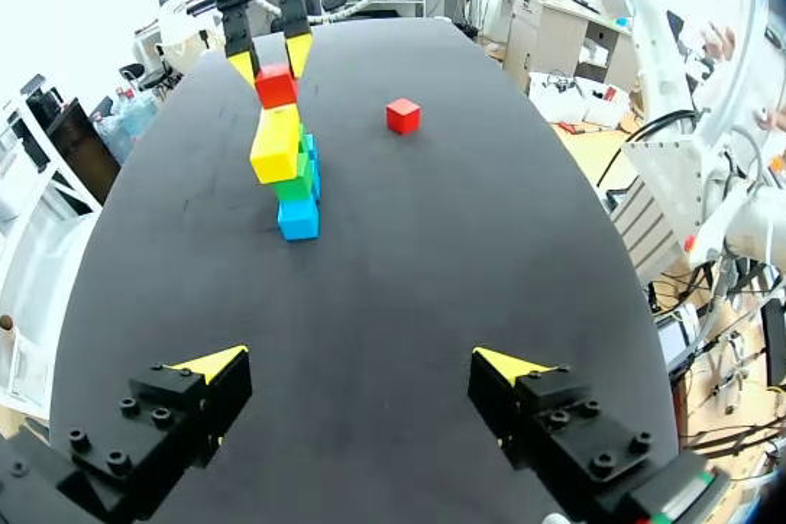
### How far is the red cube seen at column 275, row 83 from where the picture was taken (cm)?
22.2

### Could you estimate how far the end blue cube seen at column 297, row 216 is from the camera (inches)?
10.3

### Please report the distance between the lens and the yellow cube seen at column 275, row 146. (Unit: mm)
227

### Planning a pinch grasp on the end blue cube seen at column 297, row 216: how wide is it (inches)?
1.4

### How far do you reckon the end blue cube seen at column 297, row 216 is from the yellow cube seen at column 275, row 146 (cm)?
6.4

